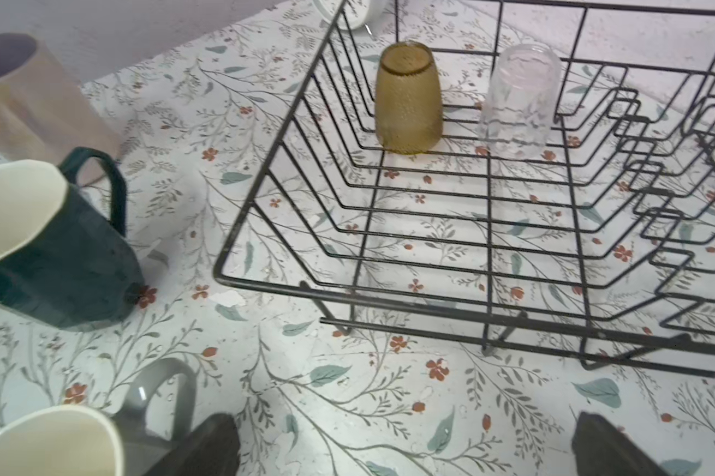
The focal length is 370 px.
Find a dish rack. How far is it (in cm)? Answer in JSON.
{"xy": [708, 236], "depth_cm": 35.0}
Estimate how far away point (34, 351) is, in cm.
29.4
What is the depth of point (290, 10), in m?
0.60
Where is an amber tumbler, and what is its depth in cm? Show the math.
Location: (409, 111)
Edge pixels: (375, 98), (440, 96)
Apparent size = √((440 − 375)² + (98 − 96)²) = 65 px
Actual size ≈ 6.2 cm
Distance = focal length × actual size / apparent size = 370 × 6.2 / 65 = 35.3 cm
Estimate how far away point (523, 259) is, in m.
0.34
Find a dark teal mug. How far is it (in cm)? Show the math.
Location: (20, 264)
Edge pixels: (3, 164), (35, 318)
Apparent size = √((35 − 3)² + (318 − 164)²) = 157 px
Actual size ≈ 10.0 cm
Distance = focal length × actual size / apparent size = 370 × 10.0 / 157 = 23.6 cm
